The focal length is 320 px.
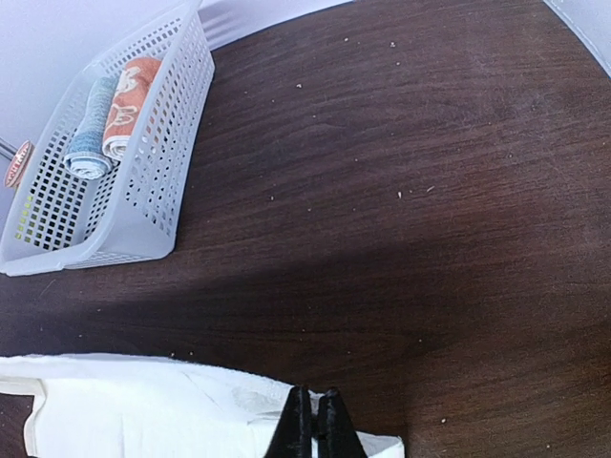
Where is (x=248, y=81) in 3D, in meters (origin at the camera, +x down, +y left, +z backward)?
(-0.176, 0.074, -0.360)

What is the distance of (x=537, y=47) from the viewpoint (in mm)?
244

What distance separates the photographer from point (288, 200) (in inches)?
10.52

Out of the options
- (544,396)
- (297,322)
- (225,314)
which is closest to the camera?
(544,396)

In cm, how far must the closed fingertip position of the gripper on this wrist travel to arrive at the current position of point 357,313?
12.3

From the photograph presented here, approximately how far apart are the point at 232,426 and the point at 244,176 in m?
0.21

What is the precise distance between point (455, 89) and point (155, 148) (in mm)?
269

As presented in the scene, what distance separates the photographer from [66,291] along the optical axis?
1.105 ft

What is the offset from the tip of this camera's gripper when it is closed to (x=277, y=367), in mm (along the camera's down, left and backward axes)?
(45, 25, -122)

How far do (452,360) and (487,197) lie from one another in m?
0.12

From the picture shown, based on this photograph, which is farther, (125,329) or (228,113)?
(228,113)

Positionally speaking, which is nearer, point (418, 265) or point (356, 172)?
point (418, 265)

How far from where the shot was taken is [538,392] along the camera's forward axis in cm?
14.8

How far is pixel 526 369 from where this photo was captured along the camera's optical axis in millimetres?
157

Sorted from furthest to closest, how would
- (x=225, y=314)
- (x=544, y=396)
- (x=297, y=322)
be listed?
(x=225, y=314), (x=297, y=322), (x=544, y=396)

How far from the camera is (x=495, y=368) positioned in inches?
6.51

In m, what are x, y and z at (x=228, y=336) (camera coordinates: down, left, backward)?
(0.085, 0.063, -0.236)

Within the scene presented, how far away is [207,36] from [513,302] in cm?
50.4

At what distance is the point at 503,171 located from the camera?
0.21m

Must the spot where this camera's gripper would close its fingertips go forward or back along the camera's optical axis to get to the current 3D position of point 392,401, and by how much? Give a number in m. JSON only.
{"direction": "forward", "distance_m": 0.088}

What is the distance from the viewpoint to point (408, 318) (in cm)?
19.8

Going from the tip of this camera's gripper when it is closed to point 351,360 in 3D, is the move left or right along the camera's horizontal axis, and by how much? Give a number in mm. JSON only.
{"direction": "right", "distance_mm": 26}

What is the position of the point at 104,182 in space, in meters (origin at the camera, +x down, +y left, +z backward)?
(-0.061, 0.281, -0.379)

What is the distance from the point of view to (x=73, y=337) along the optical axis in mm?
301

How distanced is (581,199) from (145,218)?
337 mm

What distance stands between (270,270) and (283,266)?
0.01 m

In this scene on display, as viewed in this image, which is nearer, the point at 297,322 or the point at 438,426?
the point at 438,426
